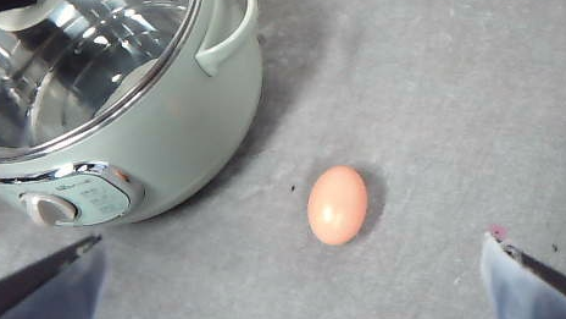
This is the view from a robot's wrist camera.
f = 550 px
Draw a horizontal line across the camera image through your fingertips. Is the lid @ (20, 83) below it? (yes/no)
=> no
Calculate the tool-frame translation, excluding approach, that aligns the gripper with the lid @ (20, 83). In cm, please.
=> 24.5 cm left, 5.1 cm down
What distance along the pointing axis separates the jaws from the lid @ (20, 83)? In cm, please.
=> approximately 34.5 cm
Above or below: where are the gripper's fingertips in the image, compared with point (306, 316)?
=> above
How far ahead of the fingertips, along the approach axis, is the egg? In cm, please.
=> approximately 23.2 cm
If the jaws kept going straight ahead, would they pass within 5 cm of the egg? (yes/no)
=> no
